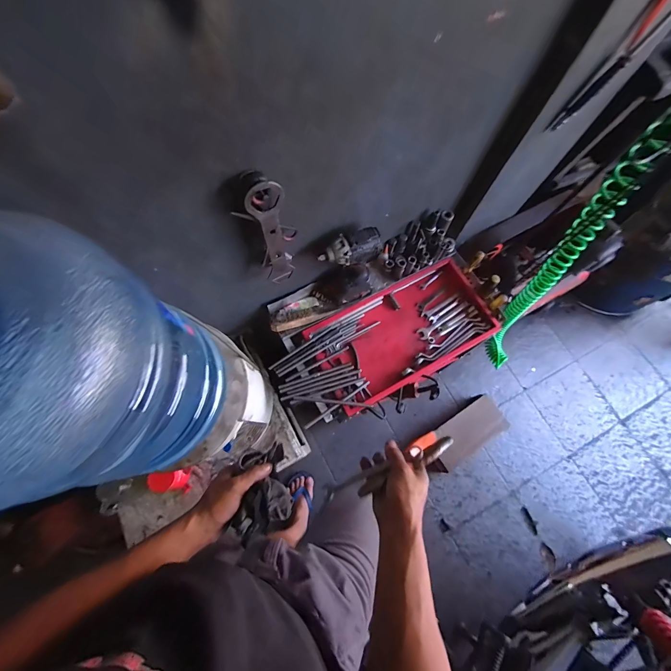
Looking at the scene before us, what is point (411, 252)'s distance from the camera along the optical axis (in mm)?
901

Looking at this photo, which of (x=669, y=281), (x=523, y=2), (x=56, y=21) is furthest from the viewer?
(x=669, y=281)

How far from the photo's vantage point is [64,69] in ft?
0.939

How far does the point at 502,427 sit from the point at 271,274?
1040mm

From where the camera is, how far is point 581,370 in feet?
4.648

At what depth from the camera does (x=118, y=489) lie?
734 millimetres

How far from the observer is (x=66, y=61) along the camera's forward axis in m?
0.282

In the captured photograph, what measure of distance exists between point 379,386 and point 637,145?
71.7 centimetres

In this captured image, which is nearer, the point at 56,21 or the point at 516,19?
the point at 56,21

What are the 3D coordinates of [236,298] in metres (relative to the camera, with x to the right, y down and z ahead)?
(-0.232, -0.087, 0.752)

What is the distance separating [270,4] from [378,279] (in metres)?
0.660

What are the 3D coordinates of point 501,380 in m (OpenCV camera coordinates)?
(0.706, 0.191, 1.363)

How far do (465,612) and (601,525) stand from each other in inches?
23.92

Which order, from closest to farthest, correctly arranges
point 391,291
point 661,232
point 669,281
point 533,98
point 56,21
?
point 56,21 < point 533,98 < point 391,291 < point 661,232 < point 669,281

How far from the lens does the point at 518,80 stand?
56.6 cm

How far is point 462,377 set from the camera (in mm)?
1349

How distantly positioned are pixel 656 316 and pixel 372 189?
161.8 cm

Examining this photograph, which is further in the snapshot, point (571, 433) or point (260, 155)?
point (571, 433)

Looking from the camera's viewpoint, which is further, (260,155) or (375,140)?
(375,140)

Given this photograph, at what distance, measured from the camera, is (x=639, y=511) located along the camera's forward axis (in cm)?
122.5

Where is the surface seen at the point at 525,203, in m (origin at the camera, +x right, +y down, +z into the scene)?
(0.563, -0.392, 0.952)

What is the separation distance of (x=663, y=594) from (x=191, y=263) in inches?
54.13

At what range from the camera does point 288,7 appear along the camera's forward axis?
0.320 meters
